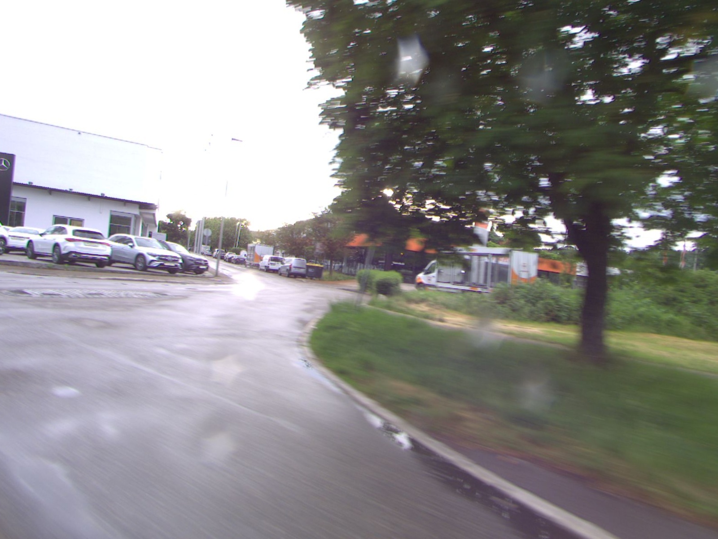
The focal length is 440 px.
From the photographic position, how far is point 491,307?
62.6 feet

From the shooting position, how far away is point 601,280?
7.93 metres

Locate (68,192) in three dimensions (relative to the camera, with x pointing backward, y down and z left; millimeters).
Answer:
(-44560, -7062, 27958)

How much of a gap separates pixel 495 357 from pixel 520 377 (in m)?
0.76

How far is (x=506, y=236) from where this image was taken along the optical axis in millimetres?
11855

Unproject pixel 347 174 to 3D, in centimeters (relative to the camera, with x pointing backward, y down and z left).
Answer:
(-782, -160, 19)

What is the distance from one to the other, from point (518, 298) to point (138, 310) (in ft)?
51.0

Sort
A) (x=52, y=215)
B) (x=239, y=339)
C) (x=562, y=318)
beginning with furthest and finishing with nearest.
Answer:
(x=52, y=215) → (x=562, y=318) → (x=239, y=339)

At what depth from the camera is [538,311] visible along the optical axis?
19.3 m

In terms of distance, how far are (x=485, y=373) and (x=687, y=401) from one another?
2.70 metres

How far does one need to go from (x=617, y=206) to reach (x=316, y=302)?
14.4 metres

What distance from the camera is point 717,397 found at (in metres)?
5.74

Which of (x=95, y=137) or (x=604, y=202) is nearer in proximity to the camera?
(x=604, y=202)

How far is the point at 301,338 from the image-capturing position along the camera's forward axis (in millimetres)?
9570

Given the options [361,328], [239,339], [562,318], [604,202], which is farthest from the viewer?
[562,318]

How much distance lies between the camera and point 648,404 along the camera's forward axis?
16.5ft

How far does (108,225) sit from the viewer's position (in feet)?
151

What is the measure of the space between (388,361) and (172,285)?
14783mm

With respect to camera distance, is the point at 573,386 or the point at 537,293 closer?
the point at 573,386

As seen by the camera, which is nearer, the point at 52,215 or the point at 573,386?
the point at 573,386

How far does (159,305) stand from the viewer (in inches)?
465

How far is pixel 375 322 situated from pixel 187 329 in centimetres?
421

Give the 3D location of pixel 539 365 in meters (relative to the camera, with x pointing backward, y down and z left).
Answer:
(-7.69, 1.64, -3.22)
